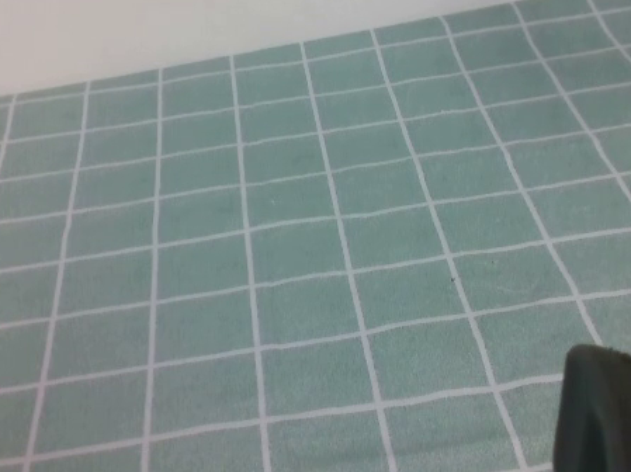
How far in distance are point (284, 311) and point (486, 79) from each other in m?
0.23

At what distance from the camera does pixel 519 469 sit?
353 mm

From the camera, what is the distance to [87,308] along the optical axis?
1.448 ft

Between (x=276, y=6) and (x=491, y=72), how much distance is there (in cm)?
15.3

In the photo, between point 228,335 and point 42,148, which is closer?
point 228,335

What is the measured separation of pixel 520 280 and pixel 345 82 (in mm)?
209

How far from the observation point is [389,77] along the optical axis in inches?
22.48

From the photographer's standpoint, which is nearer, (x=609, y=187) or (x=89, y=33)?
(x=609, y=187)

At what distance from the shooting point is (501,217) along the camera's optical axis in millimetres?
462

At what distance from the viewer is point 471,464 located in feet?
1.17

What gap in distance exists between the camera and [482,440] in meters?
0.36

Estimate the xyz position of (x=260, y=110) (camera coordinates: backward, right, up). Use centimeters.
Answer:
(-55.9, -3.6, 8.3)

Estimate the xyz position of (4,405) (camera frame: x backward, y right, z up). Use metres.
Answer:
(-0.399, -0.146, -0.079)

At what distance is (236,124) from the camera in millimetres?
551

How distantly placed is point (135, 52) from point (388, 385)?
32.4 cm

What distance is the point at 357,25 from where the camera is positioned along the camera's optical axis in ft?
1.99

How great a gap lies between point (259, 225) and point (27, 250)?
0.13 m

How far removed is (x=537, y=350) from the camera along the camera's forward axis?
39.6 centimetres

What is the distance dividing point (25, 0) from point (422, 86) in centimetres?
26.3

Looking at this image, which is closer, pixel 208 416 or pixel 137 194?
pixel 208 416

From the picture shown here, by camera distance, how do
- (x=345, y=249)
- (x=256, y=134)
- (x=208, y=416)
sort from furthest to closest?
(x=256, y=134) > (x=345, y=249) > (x=208, y=416)

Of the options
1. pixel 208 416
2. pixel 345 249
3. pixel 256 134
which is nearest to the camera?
pixel 208 416

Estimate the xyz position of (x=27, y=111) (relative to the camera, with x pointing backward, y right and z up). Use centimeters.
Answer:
(-58.7, -19.9, 8.6)
